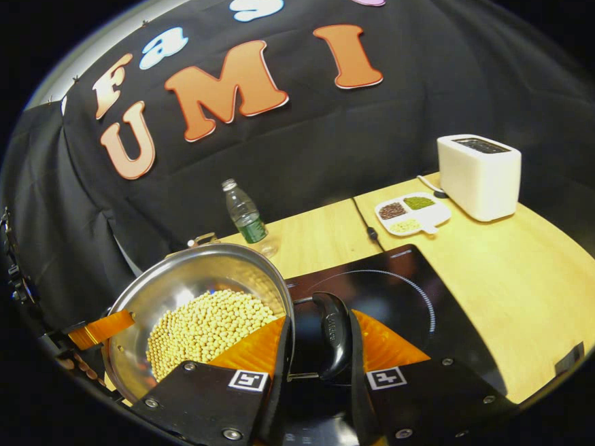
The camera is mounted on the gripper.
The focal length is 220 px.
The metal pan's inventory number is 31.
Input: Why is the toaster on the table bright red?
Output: The toaster isn't red; it's white.
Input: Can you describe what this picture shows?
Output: A gripper is at a metal pan of round yellowish beans beside a black cooktop on a wooden table, with a bottle, a divided dish, a white toaster and a dark cloth backdrop with colorful letters behind.
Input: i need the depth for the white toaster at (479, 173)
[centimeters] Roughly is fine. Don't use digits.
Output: Twenty-eight centimetres
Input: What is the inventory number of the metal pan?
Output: The metal pan's inventory number is 31.
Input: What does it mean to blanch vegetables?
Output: Boil them briefly, then cool them quickly.
